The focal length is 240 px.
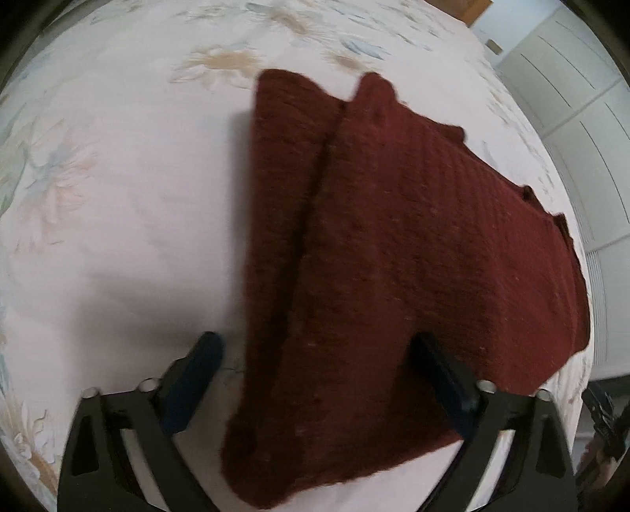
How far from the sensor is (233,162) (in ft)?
0.40

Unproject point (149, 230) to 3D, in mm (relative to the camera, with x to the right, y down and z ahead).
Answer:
(-83, -17, 98)

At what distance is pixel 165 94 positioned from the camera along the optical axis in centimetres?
11.8

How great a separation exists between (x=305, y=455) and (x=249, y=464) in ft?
0.08

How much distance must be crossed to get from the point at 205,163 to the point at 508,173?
1.214ft

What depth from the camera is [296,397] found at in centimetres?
7.8

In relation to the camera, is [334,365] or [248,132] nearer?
[334,365]

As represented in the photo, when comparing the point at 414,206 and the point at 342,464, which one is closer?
the point at 342,464

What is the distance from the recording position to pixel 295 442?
0.07m

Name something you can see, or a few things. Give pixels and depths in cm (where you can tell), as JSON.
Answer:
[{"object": "dark red knitted garment", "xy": [393, 252]}, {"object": "bed", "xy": [117, 196], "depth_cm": 9.5}]

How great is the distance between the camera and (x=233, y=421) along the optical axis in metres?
0.09

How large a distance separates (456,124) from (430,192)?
0.20 m

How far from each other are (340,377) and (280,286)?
0.04 metres

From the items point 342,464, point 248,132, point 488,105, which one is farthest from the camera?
point 488,105

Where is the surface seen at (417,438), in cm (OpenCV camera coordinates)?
(4.6, 7.9, 8.2)

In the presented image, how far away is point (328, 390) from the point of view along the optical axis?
79mm

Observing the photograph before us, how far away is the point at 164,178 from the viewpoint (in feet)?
0.35

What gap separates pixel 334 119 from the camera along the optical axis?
122 millimetres
